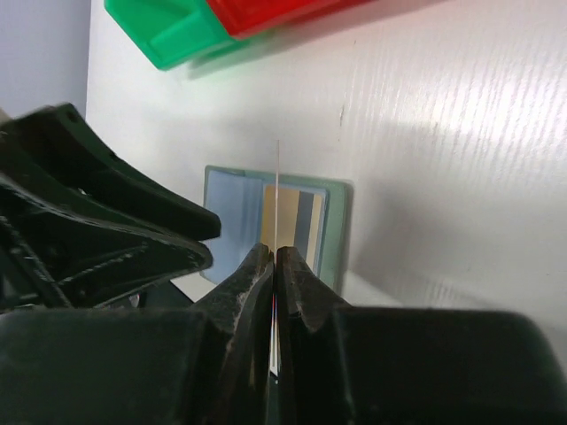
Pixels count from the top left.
Q: What is the distance between pixel (x=264, y=207) and pixel (x=142, y=149), measured point to point in cm?
A: 23.8
Q: Which sits further from the lens, pixel (x=314, y=87) or pixel (x=49, y=282)?
A: pixel (x=314, y=87)
Q: Pixel (x=264, y=207) and pixel (x=142, y=149): which is further from the camera?
A: pixel (x=142, y=149)
